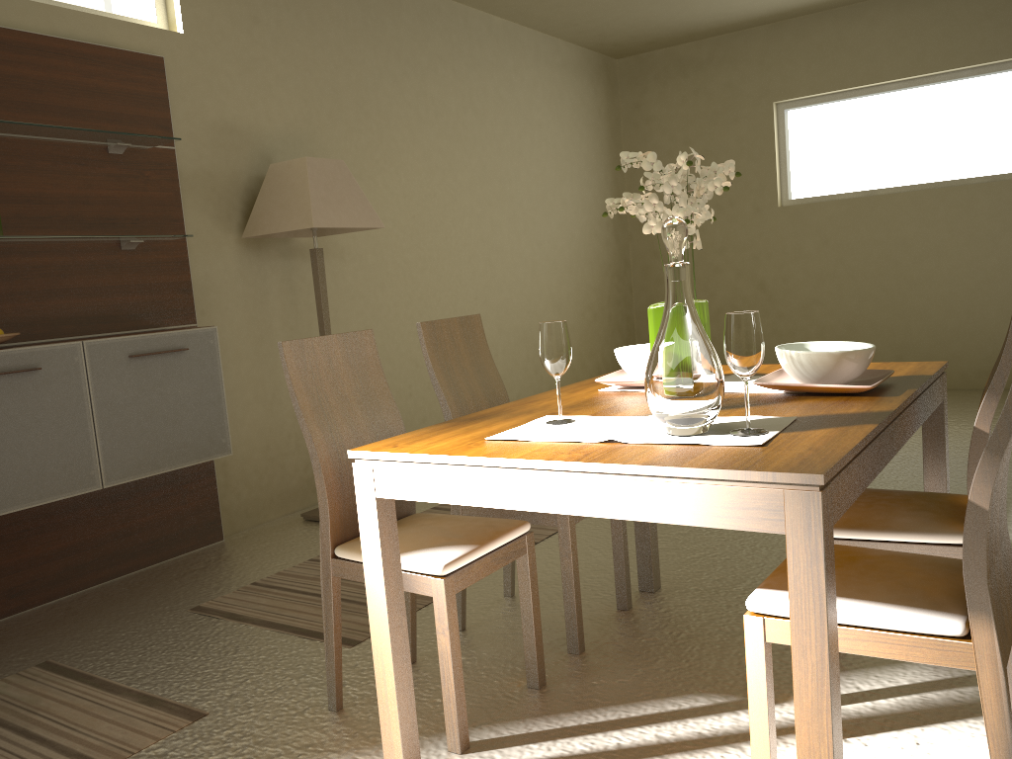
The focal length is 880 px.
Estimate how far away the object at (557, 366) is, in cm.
199.2
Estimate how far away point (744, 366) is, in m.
1.638
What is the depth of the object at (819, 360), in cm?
216.2
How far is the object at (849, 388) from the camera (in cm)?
216.8
